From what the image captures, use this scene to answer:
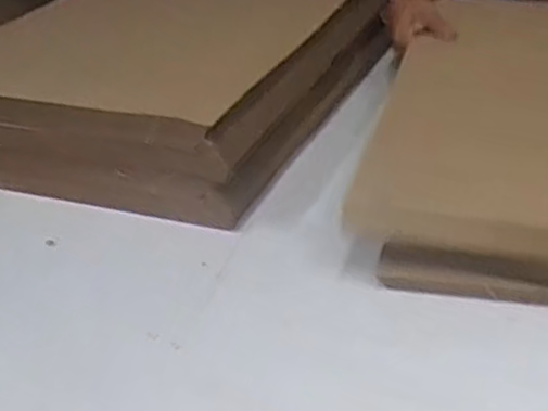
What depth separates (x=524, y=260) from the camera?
1.969 feet

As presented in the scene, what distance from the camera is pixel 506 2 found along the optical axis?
3.122 ft

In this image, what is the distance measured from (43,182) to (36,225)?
5.0 centimetres

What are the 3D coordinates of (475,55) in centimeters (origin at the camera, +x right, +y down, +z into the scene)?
(23.9, -17.8, 83.0)

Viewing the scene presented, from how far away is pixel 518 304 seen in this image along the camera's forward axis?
60.6 centimetres

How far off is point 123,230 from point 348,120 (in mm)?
333

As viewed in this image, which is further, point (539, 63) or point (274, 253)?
point (539, 63)

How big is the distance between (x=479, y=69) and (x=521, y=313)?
12.56 inches

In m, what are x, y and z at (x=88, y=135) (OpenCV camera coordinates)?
(-0.193, -0.074, 0.756)

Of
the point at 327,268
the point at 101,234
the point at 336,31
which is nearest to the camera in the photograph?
the point at 327,268

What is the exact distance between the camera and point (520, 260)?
1.971ft

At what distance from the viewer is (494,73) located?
0.79 m

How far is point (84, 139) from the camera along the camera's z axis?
2.503 ft

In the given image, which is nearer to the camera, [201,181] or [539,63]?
[201,181]

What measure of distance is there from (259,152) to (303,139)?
104mm

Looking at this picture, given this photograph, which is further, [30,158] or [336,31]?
[336,31]

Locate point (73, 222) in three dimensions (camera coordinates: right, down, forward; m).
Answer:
(-0.213, 0.018, 0.777)

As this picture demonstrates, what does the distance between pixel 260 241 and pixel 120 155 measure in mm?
174

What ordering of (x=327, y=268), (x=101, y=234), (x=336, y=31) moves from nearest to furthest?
(x=327, y=268) → (x=101, y=234) → (x=336, y=31)

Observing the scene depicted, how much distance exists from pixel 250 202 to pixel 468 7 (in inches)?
17.05

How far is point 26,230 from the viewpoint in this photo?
77.8cm

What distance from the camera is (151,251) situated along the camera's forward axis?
2.367ft

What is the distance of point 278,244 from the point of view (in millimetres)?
716
